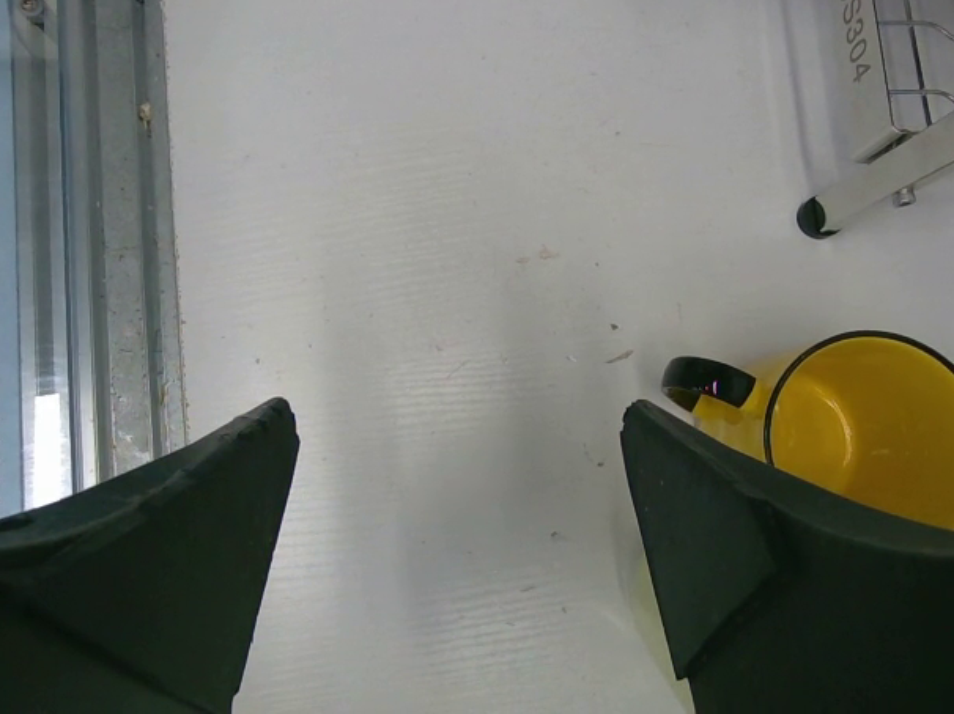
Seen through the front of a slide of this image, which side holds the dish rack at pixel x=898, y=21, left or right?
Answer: Right
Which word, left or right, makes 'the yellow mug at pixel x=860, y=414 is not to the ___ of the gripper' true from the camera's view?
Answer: Left
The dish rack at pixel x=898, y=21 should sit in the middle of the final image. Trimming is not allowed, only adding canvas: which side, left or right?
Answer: Right
